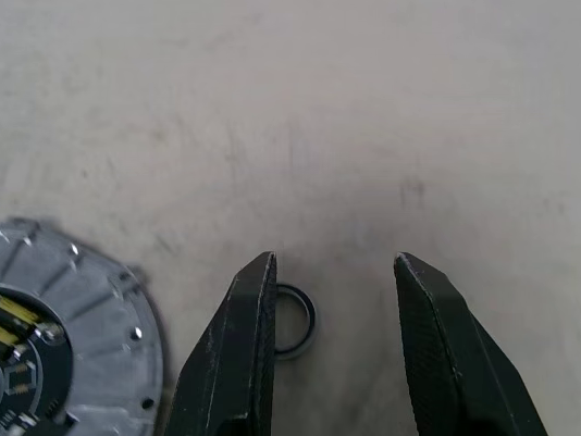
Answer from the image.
The spot at pixel x=114, y=269 lies at roughly 4.4 inches from the camera.
The vector from the spot at pixel x=78, y=386 to the spot at pixel x=359, y=337 has a length of 2.5 inches.
Seen from the camera, of the spot at pixel x=509, y=298 and the spot at pixel x=410, y=350 the further one is the spot at pixel x=509, y=298.
